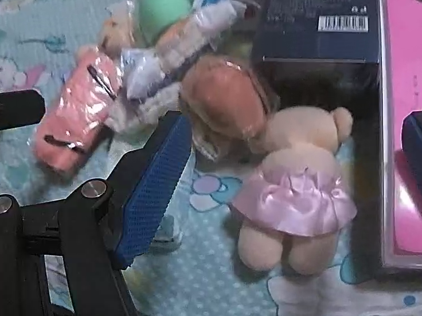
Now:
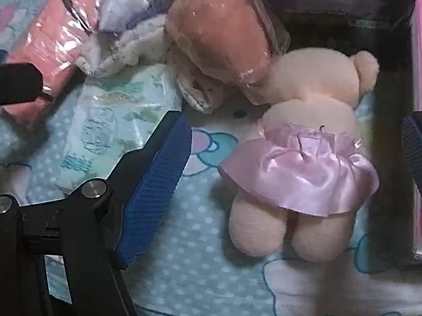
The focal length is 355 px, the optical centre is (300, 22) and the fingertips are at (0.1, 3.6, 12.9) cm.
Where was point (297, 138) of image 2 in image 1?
[288, 178]
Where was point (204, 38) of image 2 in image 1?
[212, 102]
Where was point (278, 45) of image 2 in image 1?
[271, 107]
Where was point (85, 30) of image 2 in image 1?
[109, 95]
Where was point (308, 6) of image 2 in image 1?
[293, 74]
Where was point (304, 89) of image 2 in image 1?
[293, 139]
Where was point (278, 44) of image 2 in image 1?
[271, 106]
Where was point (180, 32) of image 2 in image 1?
[192, 99]
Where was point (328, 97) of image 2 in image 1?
[311, 145]
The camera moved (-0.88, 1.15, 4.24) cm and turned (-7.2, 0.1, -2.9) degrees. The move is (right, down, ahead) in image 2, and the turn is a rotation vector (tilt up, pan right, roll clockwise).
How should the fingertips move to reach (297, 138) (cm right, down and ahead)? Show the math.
Same point in image 1: (288, 178)
Lens distortion: too large to triangulate
Depth: about 13.5 cm
Right of the camera: about -0.1 cm
Down from the camera: about 4.6 cm
From the fingertips = (right, down, depth) - fingertips = (-0.1, 4.6, 13.5) - (0.1, 3.6, 12.9) = (-0.2, 1.0, 0.6) cm
If I closed now, would that point be between the fingertips? maybe
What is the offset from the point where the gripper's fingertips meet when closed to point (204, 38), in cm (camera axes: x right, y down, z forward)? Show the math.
Same point in image 1: (212, 102)
Lens distortion: too large to triangulate
Depth: about 14.8 cm
Right of the camera = (x - centre x) * depth / focal length = (204 - 300) * 14.8 / 355 = -4.0 cm
Down from the camera = (y - centre y) * depth / focal length = (38 - 22) * 14.8 / 355 = 0.7 cm
From the fingertips = (right, down, depth) - fingertips = (-4.0, 0.7, 14.8) - (0.1, 3.6, 12.9) = (-4.1, -2.9, 1.9) cm
If I closed now, would that point be between the fingertips? no
